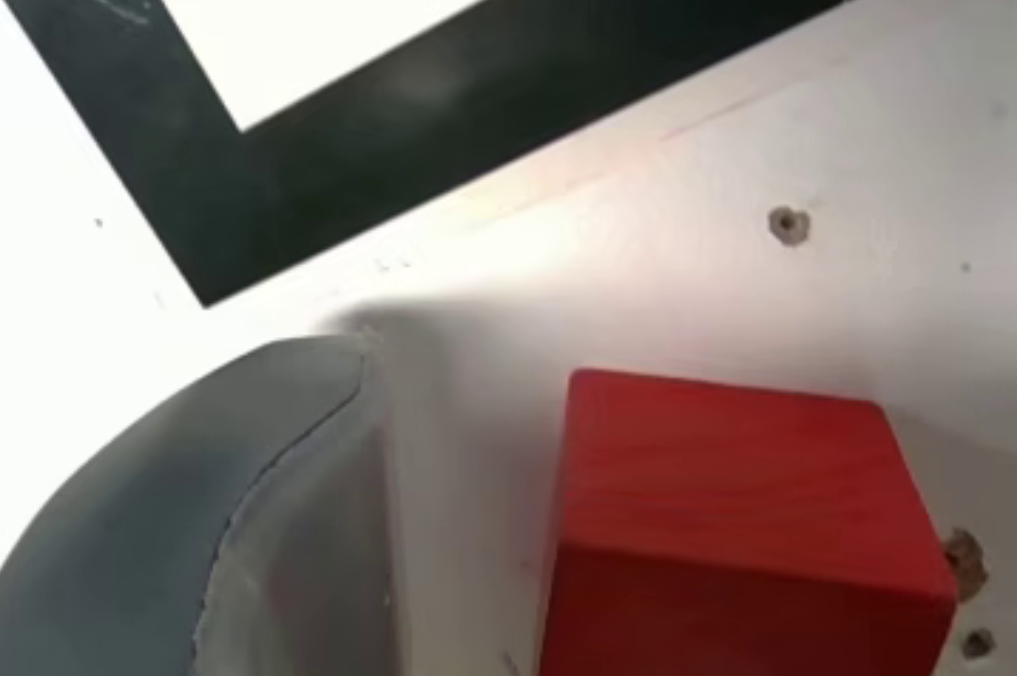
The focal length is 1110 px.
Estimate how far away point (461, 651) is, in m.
0.176
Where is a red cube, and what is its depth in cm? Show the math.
Pixel: (731, 600)
Edge pixels: (548, 582), (946, 628)
Size in pixels = √((946 − 548)² + (628 − 582)²) = 401 px
Physical size ≈ 3.8 cm
Depth = focal length × physical size ÷ size in pixels = 1110 × 3.8 ÷ 401 = 10.5 cm
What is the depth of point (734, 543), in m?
0.111
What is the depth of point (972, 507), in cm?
14.6
